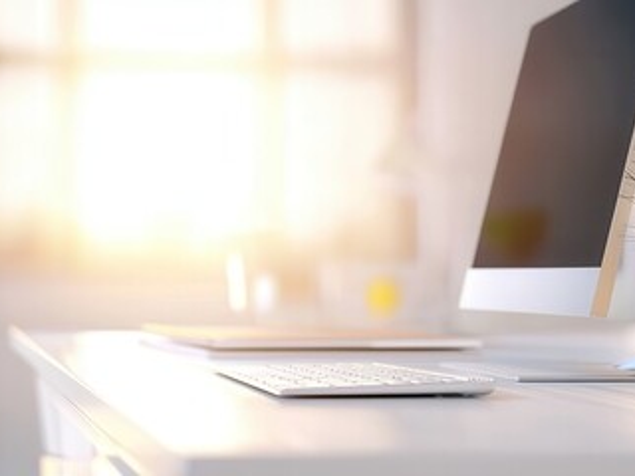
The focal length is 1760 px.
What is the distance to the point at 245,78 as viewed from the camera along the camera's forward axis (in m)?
5.06

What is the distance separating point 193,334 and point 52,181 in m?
2.85

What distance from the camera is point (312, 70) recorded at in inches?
199

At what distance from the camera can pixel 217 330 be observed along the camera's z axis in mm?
2482

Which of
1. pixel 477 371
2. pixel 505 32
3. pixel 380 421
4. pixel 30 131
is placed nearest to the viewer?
pixel 380 421

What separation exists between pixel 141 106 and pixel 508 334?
7.02 feet

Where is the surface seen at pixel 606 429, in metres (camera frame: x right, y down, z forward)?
(0.16, 0.11, 0.99)

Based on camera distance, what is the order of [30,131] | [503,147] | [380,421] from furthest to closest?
[30,131]
[503,147]
[380,421]

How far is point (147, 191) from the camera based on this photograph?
16.5ft

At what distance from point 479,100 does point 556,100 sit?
5.48ft

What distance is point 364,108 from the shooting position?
16.5 feet

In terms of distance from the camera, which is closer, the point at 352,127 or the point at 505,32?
the point at 505,32

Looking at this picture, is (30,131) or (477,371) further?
(30,131)

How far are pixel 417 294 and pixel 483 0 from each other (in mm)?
674

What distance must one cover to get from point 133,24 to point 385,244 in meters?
0.96

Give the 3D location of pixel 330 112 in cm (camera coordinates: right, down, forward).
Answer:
(4, -36, 504)

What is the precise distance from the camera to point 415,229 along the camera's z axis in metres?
5.00

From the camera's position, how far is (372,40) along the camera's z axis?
5.03 meters

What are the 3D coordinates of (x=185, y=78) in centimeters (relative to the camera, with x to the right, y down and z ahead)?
(-38, -46, 506)

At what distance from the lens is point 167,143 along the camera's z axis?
5031 mm

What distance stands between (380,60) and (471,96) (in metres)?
1.38

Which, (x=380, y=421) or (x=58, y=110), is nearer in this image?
(x=380, y=421)

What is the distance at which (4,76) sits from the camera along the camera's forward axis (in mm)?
4991
